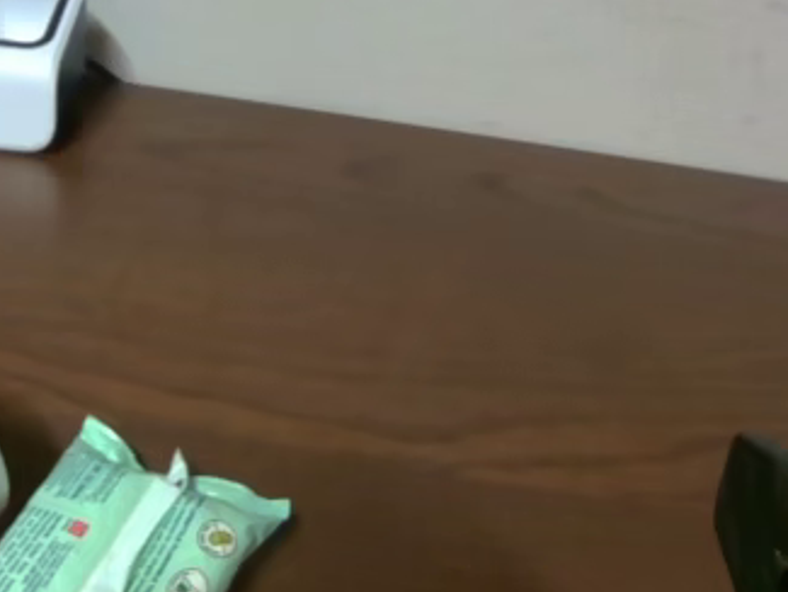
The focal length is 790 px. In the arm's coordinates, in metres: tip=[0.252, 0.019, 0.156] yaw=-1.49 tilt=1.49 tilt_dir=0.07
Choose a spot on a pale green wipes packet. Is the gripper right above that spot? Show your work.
Pale green wipes packet: at (129, 542)
Spot straight below the gripper: below the image
Error right in the image ≈ -0.042 m
Error up in the image ≈ 0.095 m
Image right, in the arm's axes = (cos(yaw), sin(yaw)) = (cos(-1.49), sin(-1.49)) = (0.081, -0.997)
Image up, in the arm's axes = (-sin(yaw), cos(yaw)) = (0.997, 0.081)
Move = error right * image right + error up * image up = -0.042 * (0.081, -0.997) + 0.095 * (0.997, 0.081) = (0.091, 0.050) m
Goal = tip + move = (0.252, 0.019) + (0.091, 0.050) = (0.343, 0.069) m
Distance to move = sqrt(0.091^2 + 0.050^2) = 0.104 m
Lined up (within 0.02 m)? 0.104 >= 0.02, so no
